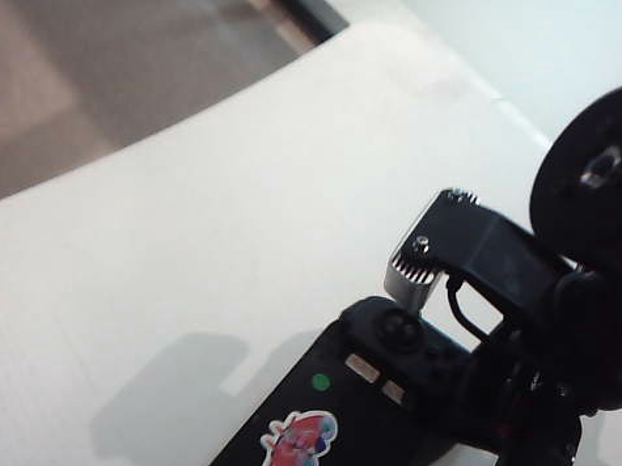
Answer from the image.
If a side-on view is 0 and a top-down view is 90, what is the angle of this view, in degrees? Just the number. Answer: 51
